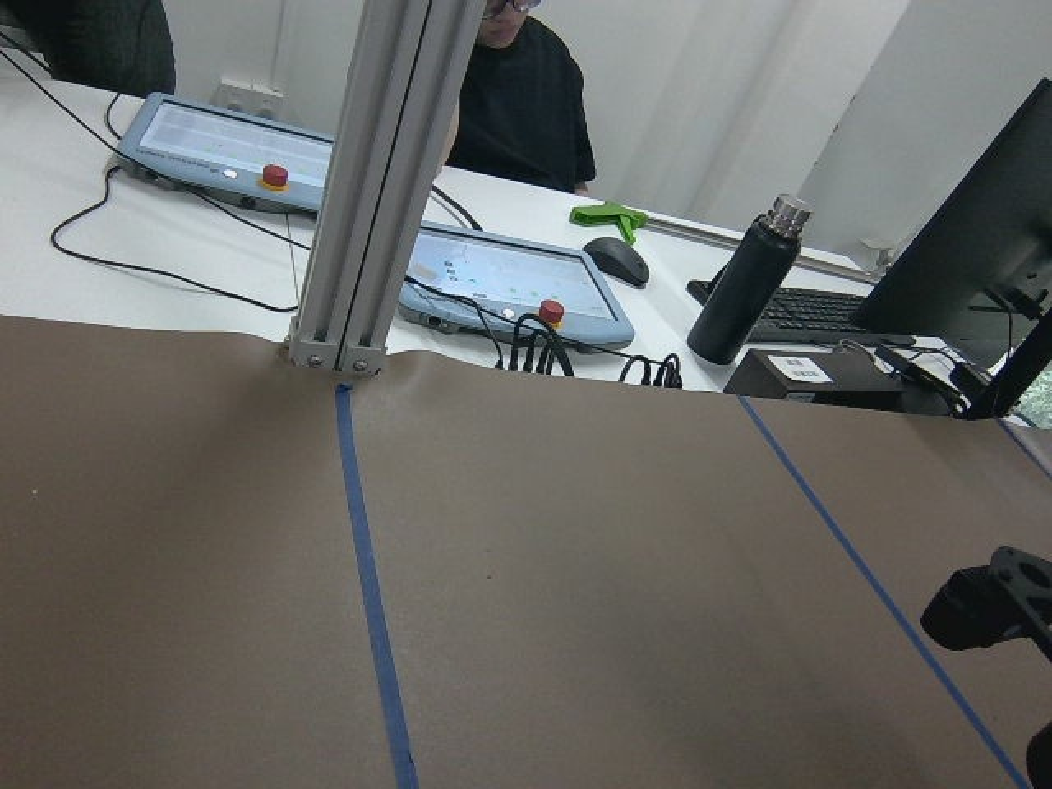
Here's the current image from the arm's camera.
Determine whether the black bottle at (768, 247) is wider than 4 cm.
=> yes
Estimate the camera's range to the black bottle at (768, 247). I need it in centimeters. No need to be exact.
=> 94
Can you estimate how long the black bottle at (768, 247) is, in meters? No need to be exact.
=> 0.23
